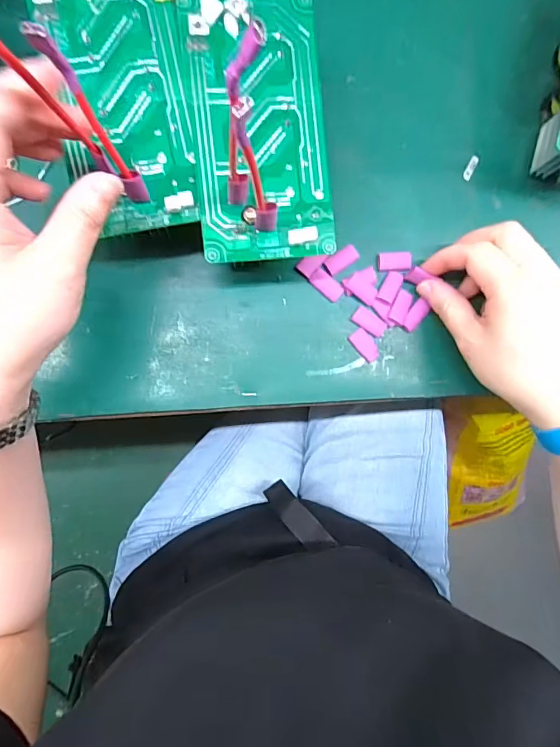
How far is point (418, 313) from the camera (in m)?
0.31
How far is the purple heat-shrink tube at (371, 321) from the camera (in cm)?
31.3
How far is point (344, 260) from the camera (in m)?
0.31
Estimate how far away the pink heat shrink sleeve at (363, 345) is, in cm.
31.4
